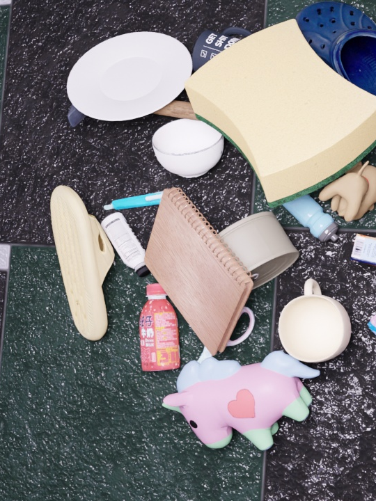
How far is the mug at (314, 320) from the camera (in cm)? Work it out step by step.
Edge pixels: (286, 304), (343, 351)
Physical size ~ 10.8 cm
Apparent size = sqrt((343 - 286)**2 + (351 - 304)**2) = 74 px
Focal length ~ 640 px
Depth = focal length * physical size / apparent size = 640 * 10.8 / 74 = 93.4 cm
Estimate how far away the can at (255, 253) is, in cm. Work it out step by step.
Edge pixels: (240, 219), (277, 275)
Physical size ~ 10.1 cm
Apparent size = sqrt((277 - 240)**2 + (275 - 219)**2) = 67 px
Depth = focal length * physical size / apparent size = 640 * 10.1 / 67 = 96.5 cm
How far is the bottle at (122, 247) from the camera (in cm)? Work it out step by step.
Edge pixels: (108, 215), (144, 276)
Physical size ~ 11.9 cm
Apparent size = sqrt((144 - 108)**2 + (276 - 215)**2) = 71 px
Depth = focal length * physical size / apparent size = 640 * 11.9 / 71 = 107.3 cm
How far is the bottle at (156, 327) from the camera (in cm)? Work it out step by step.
Edge pixels: (156, 283), (160, 370)
Physical size ~ 14.1 cm
Apparent size = sqrt((160 - 156)**2 + (370 - 283)**2) = 87 px
Depth = focal length * physical size / apparent size = 640 * 14.1 / 87 = 103.7 cm
